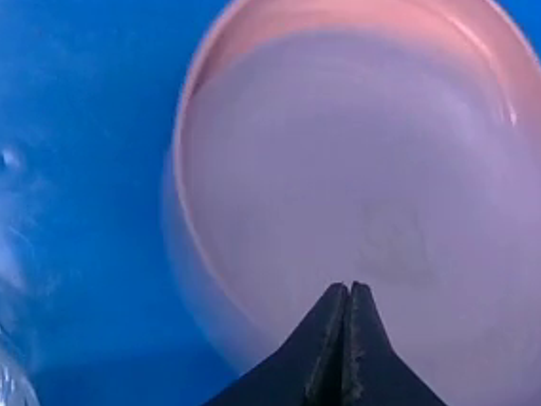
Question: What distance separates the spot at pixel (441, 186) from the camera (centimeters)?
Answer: 35.3 centimeters

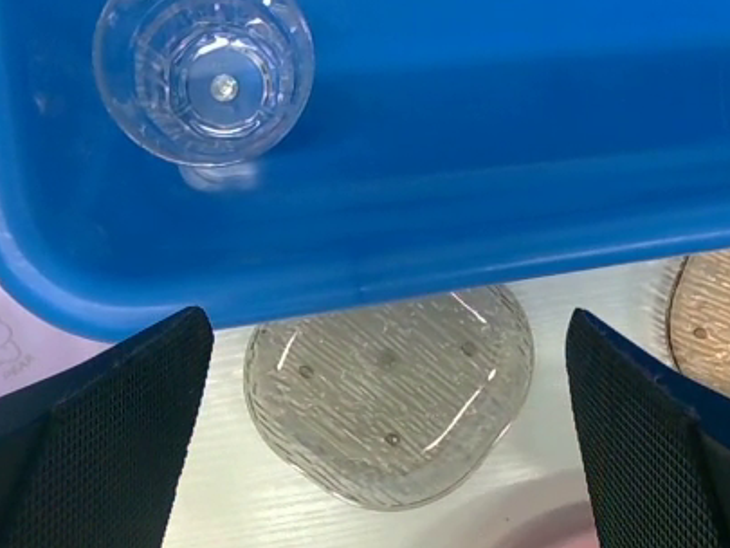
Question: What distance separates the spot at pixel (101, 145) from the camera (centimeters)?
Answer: 27.7 centimeters

